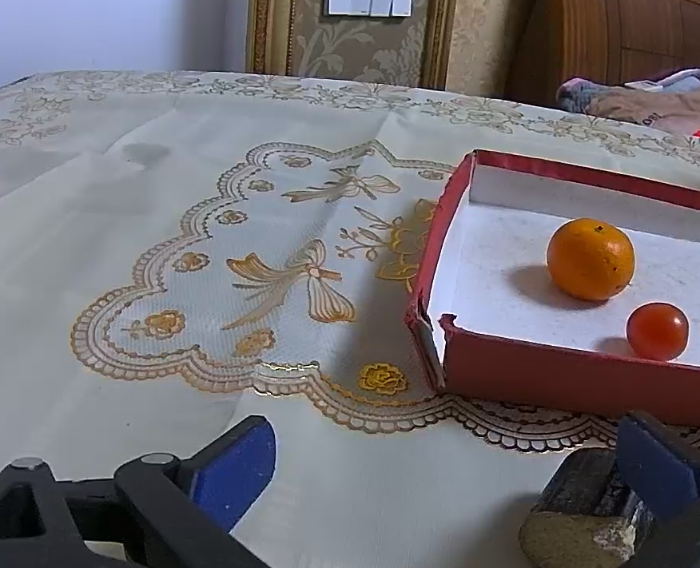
What depth does the camera see point 13,429 at?
18.5 centimeters, roughly.

How far does point 395,220 lie from the point of view of this shot?
33.9 centimeters.

Determine the additional camera distance of point 195,41 over point 443,417.
Point 195,41 is 69.4 centimeters farther back.

From where the camera sits, does point 256,239 lie nearer than point 330,4?
yep

how far is point 443,417 from point 13,429 in real life
I get 15.6 centimeters.

Could you estimate how far point 84,97 is from the camera?
55.7 centimeters or so.

Estimate the true distance between point 395,220 and point 84,97.
The distance is about 40.6 centimeters.

